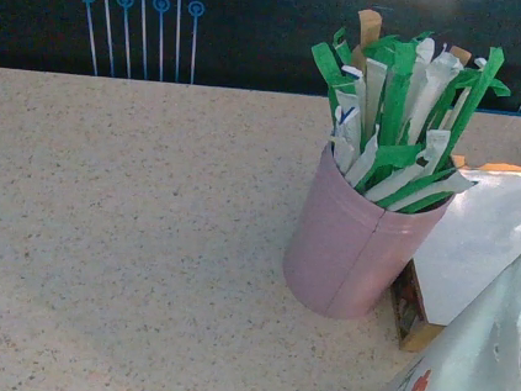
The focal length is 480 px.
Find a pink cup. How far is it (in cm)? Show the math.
Location: (350, 246)
Edges: (300, 218), (403, 266)
Apparent size = sqrt((403 - 300)^2 + (266 - 218)^2) = 114 px
Actual size: about 9.3 cm
Depth = focal length * actual size / apparent size = 480 * 9.3 / 114 = 39.2 cm
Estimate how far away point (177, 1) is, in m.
0.516
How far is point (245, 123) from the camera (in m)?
0.565
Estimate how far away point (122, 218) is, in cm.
44.7
